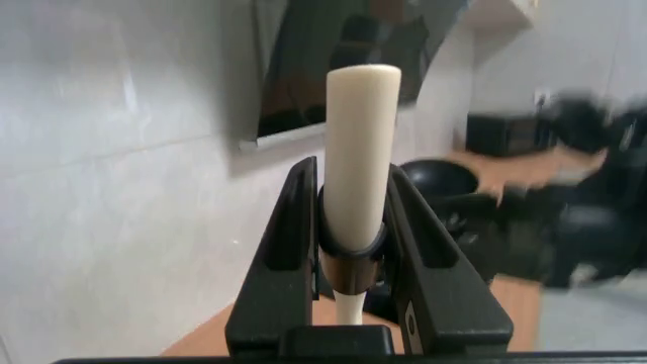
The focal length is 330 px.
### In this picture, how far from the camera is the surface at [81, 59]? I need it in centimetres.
48.5 cm

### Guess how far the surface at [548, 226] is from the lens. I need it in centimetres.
24.1 cm

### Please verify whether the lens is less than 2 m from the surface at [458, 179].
Yes

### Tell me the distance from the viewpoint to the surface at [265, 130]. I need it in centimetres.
64.2 cm

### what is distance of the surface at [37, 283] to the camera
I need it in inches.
19.3 in

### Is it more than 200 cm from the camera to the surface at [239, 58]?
No

